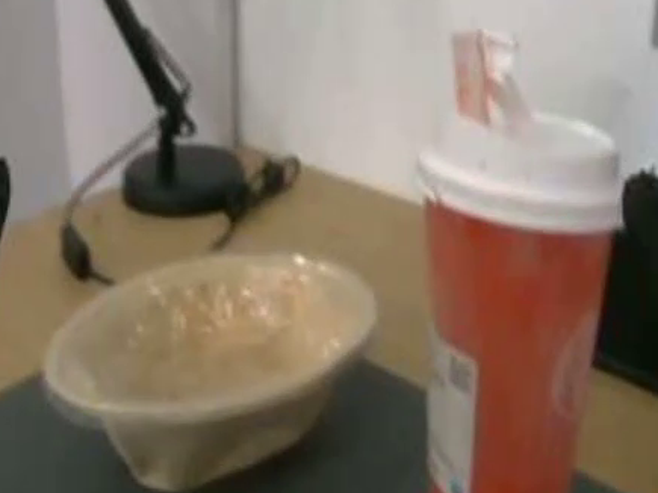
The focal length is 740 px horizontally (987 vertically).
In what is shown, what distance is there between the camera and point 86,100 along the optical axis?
1.209 meters

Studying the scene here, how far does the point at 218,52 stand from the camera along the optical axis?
987mm

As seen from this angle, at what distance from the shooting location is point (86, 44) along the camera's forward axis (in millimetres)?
1180

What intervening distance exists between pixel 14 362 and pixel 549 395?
0.387 meters

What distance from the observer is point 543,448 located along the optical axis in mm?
306

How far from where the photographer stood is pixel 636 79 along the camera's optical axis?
60.3cm

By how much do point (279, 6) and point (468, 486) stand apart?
2.333 ft

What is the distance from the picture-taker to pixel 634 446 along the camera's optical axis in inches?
20.02

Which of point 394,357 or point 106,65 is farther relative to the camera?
point 106,65

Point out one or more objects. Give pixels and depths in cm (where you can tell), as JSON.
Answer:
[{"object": "bowl", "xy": [217, 383]}, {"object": "cup", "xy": [510, 383], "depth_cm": 29.7}]

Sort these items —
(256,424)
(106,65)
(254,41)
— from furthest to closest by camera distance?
(106,65) > (254,41) > (256,424)

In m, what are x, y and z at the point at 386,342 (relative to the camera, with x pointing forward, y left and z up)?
(0.593, -0.043, -0.056)

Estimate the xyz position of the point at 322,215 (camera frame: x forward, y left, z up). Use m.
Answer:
(0.817, 0.010, 0.027)

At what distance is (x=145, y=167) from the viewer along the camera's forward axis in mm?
845

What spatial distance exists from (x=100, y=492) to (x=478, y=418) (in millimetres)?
233

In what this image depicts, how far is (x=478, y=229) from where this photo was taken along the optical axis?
0.941 ft

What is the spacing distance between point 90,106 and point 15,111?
0.124 meters

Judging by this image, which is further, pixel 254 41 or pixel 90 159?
pixel 90 159
